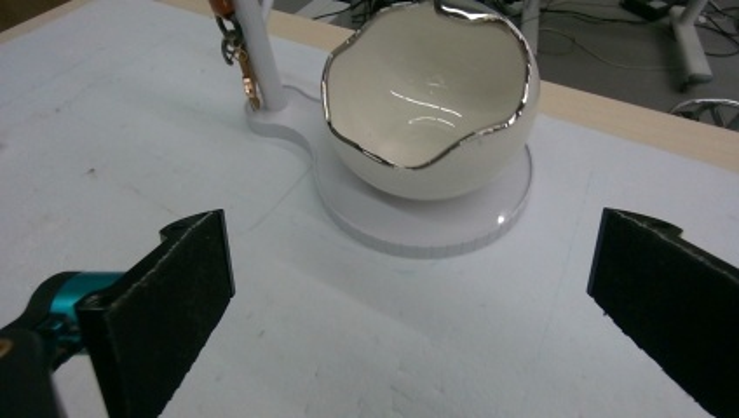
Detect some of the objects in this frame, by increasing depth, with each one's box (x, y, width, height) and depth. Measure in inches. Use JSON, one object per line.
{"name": "white stand", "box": [249, 89, 284, 169], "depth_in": 10.1}
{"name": "white stand", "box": [234, 0, 54, 110], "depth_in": 11.0}
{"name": "white ceramic bowl", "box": [322, 2, 217, 198], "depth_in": 11.3}
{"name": "white stand", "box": [669, 0, 44, 87], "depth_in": 52.0}

